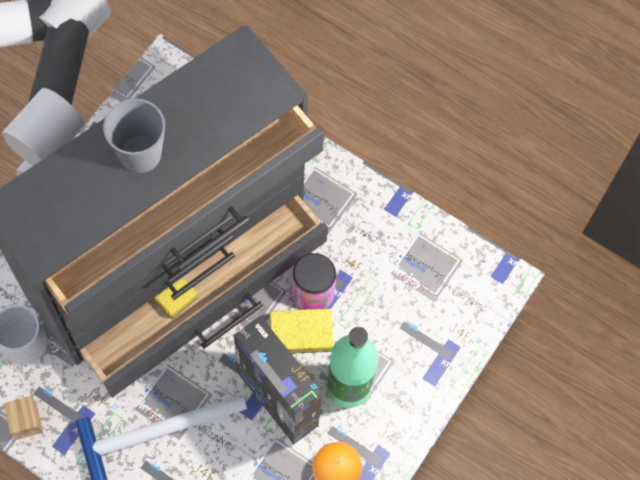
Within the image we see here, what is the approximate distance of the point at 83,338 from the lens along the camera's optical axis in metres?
2.250

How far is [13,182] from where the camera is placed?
79.79 inches

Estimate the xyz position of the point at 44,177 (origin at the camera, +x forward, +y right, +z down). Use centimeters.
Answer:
(203.1, -40.3, -9.2)

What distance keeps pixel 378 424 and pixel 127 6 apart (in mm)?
1748

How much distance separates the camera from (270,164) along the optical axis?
81.15 inches

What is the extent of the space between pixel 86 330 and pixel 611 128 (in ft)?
6.042

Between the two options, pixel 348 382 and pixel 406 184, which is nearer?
pixel 348 382

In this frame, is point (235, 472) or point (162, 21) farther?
point (162, 21)

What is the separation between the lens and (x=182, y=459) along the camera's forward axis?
2.324m

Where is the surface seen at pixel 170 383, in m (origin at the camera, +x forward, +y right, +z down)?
(2.370, -0.255, 0.245)

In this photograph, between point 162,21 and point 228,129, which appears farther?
point 162,21

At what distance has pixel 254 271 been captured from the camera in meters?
2.372

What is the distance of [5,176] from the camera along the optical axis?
11.533 ft

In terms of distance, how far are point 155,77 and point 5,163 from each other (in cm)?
107.9

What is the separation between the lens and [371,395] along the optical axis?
2373mm

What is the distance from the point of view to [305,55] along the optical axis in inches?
144.18

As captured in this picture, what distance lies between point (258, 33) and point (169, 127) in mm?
1661
